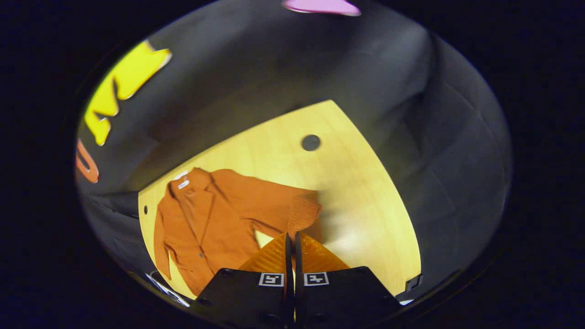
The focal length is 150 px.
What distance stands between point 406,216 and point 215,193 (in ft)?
1.628

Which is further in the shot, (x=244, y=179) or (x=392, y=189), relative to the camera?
(x=244, y=179)

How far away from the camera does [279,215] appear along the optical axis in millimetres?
320

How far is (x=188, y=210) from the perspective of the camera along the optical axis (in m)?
0.358

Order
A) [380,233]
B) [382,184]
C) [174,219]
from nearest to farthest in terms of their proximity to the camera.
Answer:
[380,233]
[382,184]
[174,219]

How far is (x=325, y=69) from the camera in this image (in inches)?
11.20

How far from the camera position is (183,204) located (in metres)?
0.381

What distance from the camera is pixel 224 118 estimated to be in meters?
0.349

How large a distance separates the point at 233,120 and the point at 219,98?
0.106 metres

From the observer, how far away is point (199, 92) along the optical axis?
0.758ft

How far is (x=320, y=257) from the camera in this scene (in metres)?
0.092

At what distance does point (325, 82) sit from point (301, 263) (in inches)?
17.02

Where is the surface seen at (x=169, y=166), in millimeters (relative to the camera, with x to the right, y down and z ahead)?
(-487, -9, 429)

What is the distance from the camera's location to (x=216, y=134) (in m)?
0.403

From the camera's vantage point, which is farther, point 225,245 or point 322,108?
point 322,108

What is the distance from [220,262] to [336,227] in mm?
322

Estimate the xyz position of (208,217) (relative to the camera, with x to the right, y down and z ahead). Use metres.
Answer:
(-0.230, 0.153, 0.332)

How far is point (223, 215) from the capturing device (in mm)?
328

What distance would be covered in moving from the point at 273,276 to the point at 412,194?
83.2 cm

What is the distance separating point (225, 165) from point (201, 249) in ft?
1.000

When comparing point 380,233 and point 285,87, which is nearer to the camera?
point 380,233

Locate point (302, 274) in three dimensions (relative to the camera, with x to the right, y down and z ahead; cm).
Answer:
(0.6, 7.4, 6.8)

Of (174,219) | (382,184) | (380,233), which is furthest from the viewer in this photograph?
(174,219)
